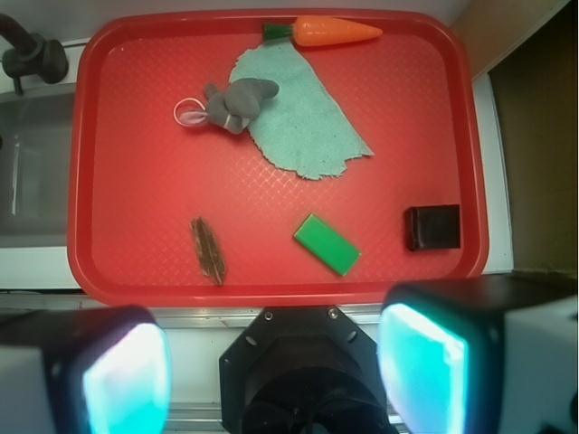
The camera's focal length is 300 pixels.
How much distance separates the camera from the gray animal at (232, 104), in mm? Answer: approx. 263 mm
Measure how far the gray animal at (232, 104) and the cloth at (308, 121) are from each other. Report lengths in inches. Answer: approx. 3.2 in
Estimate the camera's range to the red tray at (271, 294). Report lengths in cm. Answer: approx. 27.6 cm
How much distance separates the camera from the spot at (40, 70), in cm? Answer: approx. 29.0 cm
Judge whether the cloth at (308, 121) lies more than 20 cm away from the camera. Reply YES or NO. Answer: YES
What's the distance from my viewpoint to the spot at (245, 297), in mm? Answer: approx. 273 mm
